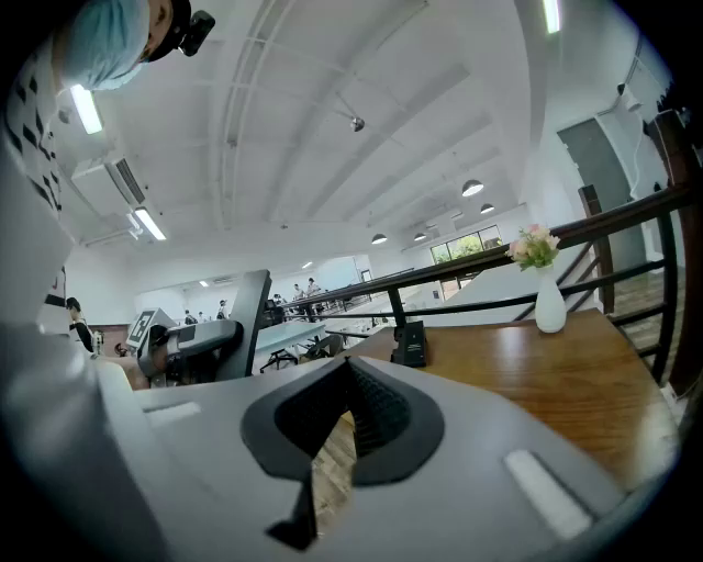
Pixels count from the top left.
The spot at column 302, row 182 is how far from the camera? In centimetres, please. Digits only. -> 401.1
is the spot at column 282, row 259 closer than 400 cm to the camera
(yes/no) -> no
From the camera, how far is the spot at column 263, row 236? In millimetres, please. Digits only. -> 5208
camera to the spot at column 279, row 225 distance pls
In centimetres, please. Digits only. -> 545.5
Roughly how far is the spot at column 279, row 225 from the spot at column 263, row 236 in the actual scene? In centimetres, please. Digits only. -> 69.6
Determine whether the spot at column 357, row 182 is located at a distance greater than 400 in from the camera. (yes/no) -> no
